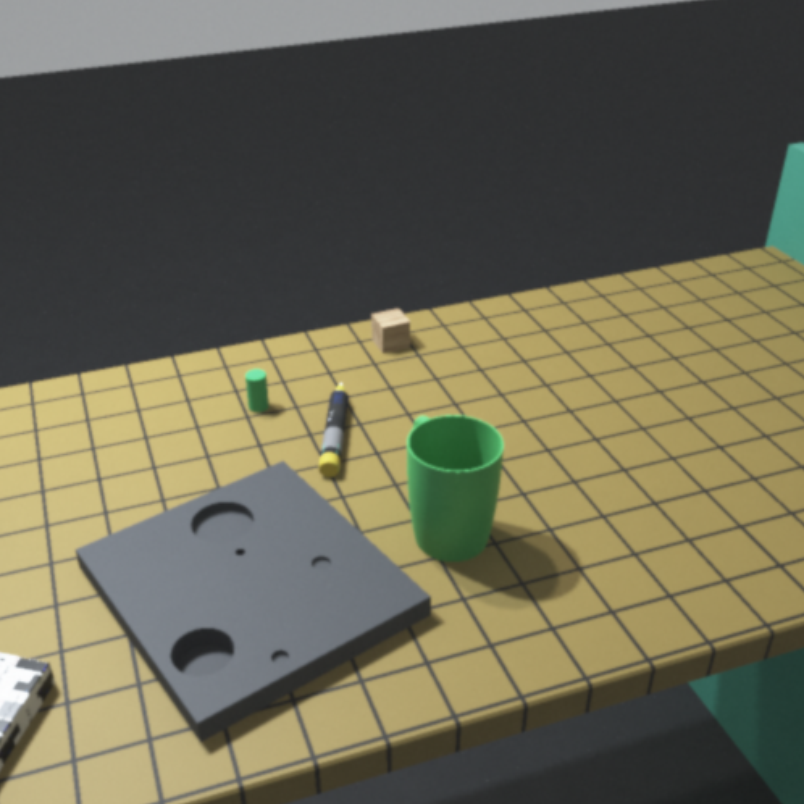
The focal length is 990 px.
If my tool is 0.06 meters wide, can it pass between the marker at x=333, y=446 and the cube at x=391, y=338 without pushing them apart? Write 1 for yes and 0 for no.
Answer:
1
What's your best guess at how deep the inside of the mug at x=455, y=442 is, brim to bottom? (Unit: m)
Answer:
0.09
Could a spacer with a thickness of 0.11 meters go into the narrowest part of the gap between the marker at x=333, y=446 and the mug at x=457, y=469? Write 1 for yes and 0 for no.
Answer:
0
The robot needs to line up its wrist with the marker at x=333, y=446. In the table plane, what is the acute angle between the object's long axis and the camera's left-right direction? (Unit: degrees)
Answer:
88
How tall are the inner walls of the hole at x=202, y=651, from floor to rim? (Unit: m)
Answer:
0.02
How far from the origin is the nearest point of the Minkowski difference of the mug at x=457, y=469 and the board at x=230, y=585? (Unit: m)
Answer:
0.03
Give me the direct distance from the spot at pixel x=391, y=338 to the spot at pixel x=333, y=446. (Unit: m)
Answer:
0.20
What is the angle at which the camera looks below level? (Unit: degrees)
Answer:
34
